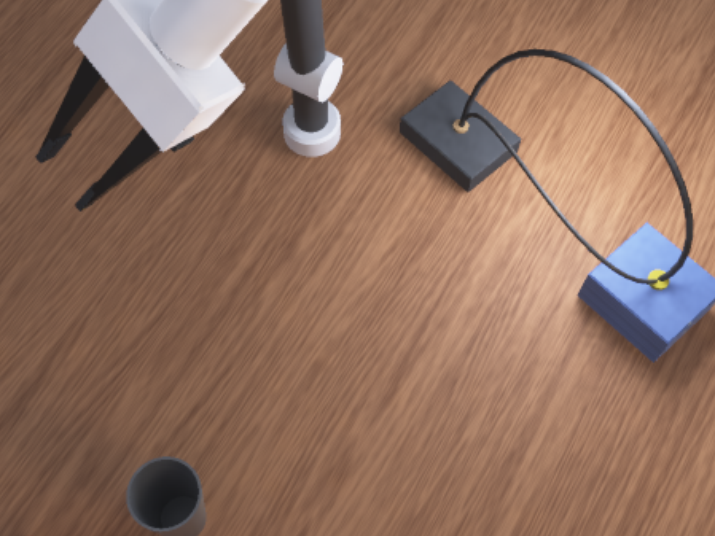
What depth would a depth sensor at the camera report for pixel (467, 172)?
(A) 56 cm (B) 27 cm (C) 13 cm (D) 117 cm
D
So is pixel (529, 330) further from the camera than 200 cm, would you say?
(A) Yes (B) No
B
So how far away from us is the cup @ (168, 498) in this picture?
(A) 100 cm (B) 48 cm
A
How far away from the viewer does pixel (610, 376) sit?
(A) 512 cm (B) 1113 cm (C) 109 cm (D) 236 cm
C
pixel (470, 186) further than 240 cm from cam
(A) No (B) Yes
A
Camera distance of pixel (628, 382)?
(A) 108 cm (B) 174 cm
A
Work out how far pixel (131, 492) is from the camera's viewpoint.
(A) 91 cm (B) 131 cm
A
